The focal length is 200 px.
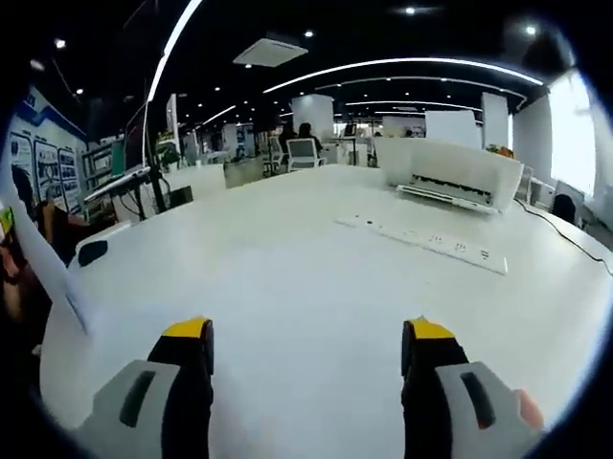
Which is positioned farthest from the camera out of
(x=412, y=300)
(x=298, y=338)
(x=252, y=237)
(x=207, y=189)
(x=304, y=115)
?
(x=304, y=115)

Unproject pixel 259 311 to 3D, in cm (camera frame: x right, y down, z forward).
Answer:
(-4.4, 7.3, 17.2)

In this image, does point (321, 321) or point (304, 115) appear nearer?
point (321, 321)

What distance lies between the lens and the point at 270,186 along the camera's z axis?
614 mm

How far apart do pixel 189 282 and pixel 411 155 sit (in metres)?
0.555

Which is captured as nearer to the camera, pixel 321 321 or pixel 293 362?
pixel 293 362

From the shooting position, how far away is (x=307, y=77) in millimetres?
3779

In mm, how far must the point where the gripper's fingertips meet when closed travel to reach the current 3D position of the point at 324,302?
52

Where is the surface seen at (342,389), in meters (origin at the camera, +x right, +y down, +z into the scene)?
(0.023, 0.103, 0.101)

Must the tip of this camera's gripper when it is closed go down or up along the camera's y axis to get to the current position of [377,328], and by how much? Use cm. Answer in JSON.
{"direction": "down", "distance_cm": 2.4}

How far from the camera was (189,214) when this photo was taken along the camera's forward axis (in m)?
0.447

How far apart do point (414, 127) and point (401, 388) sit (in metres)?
6.226

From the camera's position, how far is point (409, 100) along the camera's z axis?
4.349 metres

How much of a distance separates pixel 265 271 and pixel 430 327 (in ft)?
0.606

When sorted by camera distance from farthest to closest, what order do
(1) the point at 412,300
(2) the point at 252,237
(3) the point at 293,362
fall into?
(2) the point at 252,237 → (1) the point at 412,300 → (3) the point at 293,362

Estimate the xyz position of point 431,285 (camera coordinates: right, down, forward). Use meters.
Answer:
(0.131, 0.056, 0.178)

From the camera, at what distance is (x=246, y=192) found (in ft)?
1.865

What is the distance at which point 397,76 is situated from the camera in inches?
139.70

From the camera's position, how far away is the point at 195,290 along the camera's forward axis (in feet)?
0.652

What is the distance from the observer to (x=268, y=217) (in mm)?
381

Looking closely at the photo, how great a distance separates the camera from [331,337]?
14.3 cm

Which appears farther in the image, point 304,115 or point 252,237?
point 304,115

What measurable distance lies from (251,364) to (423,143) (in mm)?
541

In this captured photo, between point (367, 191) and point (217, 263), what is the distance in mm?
401

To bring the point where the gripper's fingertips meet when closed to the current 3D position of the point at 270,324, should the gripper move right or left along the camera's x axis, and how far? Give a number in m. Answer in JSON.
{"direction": "left", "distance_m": 0.042}

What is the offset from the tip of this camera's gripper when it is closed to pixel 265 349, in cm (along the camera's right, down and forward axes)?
(-4.3, 3.5, 0.7)

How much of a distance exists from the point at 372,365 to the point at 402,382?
1.07 inches
